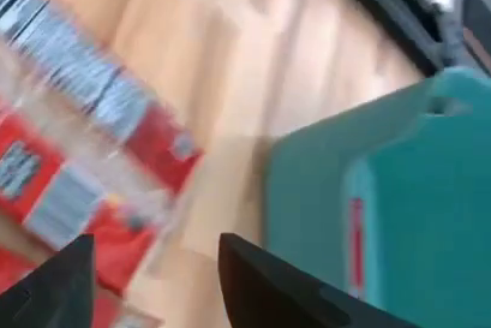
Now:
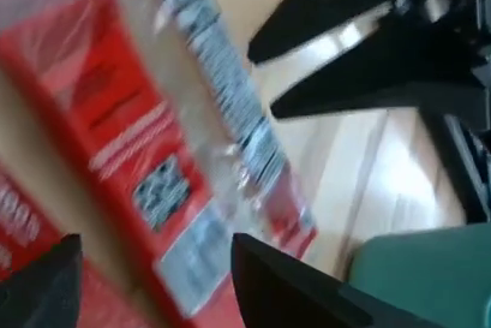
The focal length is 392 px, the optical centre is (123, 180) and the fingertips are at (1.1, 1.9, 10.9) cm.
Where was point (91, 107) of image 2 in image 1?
out of view
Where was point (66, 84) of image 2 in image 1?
out of view
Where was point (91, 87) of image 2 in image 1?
out of view
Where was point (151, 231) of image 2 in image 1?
[12, 199]
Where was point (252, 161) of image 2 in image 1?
[108, 111]
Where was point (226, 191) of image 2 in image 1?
[78, 152]
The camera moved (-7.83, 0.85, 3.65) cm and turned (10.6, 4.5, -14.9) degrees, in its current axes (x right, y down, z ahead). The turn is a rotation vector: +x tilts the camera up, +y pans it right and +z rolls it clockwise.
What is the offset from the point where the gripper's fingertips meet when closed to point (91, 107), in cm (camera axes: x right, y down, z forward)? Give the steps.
In image 1: out of view, so can't triangulate
Depth by eye: about 12.3 cm
Right of the camera = (x - centre x) * depth / focal length = (91 - 123) * 12.3 / 392 = -1.0 cm
Down from the camera = (y - centre y) * depth / focal length = (107 - 180) * 12.3 / 392 = -2.3 cm
Offset = (right, down, depth) - fingertips = (-1.0, -2.3, 12.3) - (1.1, 1.9, 10.9) = (-2.1, -4.2, 1.4) cm
Would the fingertips close on that exact spot? no
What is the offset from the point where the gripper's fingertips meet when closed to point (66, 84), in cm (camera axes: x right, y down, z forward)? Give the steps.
In image 1: out of view, so can't triangulate
Depth by eye: about 11.9 cm
Right of the camera = (x - centre x) * depth / focal length = (66 - 123) * 11.9 / 392 = -1.7 cm
Down from the camera = (y - centre y) * depth / focal length = (84 - 180) * 11.9 / 392 = -2.9 cm
Offset = (right, down, depth) - fingertips = (-1.7, -2.9, 11.9) - (1.1, 1.9, 10.9) = (-2.8, -4.8, 1.0) cm
Would the fingertips close on that exact spot? no
